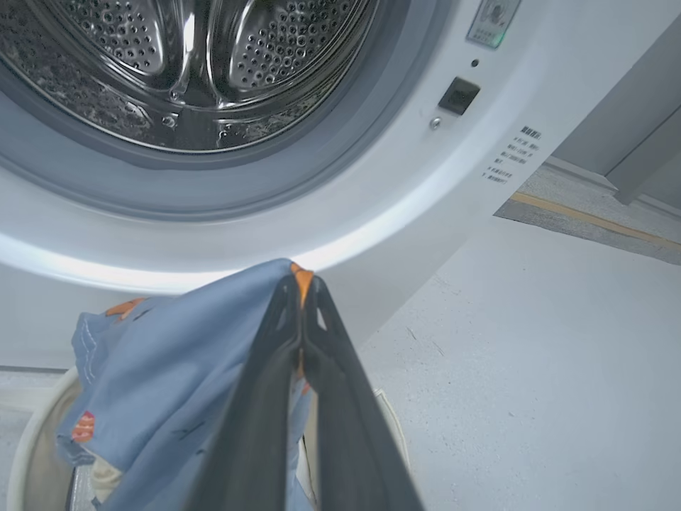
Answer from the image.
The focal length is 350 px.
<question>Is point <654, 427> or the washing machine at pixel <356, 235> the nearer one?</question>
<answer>washing machine at pixel <356, 235></answer>
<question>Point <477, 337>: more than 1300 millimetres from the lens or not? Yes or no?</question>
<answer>no</answer>
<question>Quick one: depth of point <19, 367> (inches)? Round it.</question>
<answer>17</answer>
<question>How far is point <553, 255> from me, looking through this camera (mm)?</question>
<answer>1220</answer>
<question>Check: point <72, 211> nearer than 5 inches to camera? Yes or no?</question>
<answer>no</answer>
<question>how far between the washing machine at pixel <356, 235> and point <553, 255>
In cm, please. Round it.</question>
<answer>112</answer>
